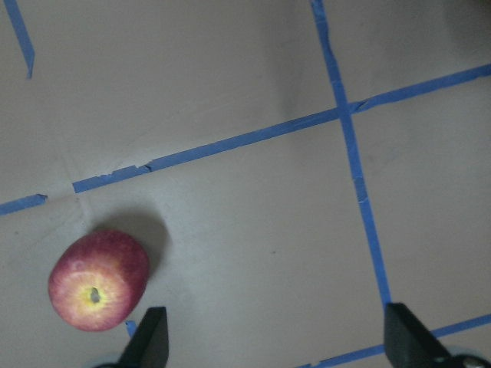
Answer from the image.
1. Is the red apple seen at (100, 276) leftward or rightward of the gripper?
left
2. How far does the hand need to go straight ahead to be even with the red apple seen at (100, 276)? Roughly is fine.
11 centimetres
